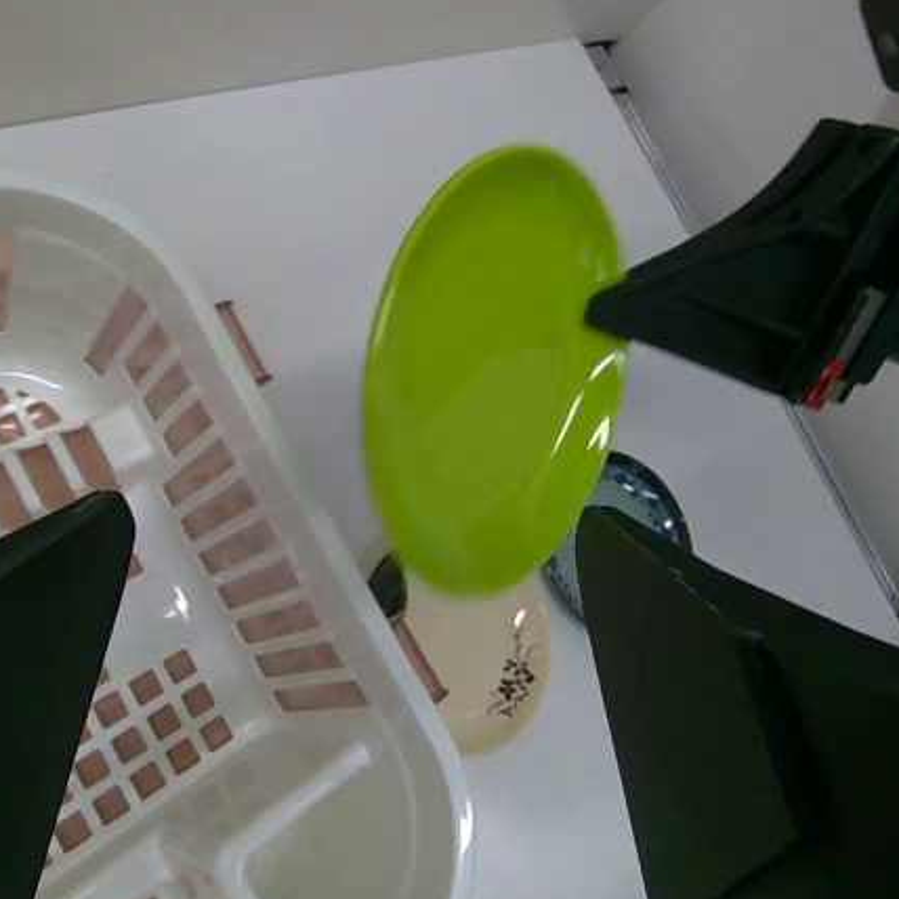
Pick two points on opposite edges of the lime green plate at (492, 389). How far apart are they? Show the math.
Actual size: about 14.2 cm
Opposite edges: (494, 152), (494, 591)
Size in pixels = 591 - 152 = 439 px
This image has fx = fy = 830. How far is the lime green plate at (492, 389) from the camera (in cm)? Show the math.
Depth = focal length * actual size / size in pixels = 830 * 14.2 / 439 = 26.8 cm
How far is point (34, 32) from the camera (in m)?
0.468
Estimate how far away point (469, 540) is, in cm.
28.1
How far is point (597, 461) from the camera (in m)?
0.317
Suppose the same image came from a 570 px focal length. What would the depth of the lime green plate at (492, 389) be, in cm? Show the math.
Depth = focal length * actual size / size in pixels = 570 * 14.2 / 439 = 18.4 cm
